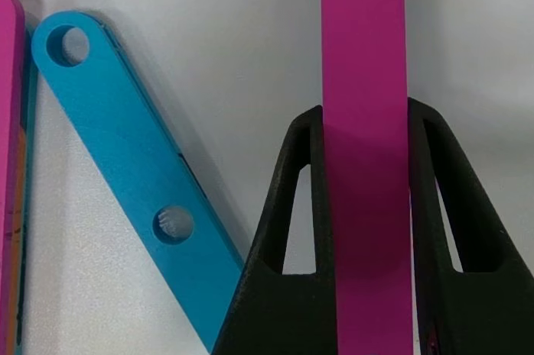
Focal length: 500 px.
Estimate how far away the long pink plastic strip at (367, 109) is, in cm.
11.9
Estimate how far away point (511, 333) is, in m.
0.073
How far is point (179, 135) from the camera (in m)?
0.131
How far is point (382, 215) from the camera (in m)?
0.116
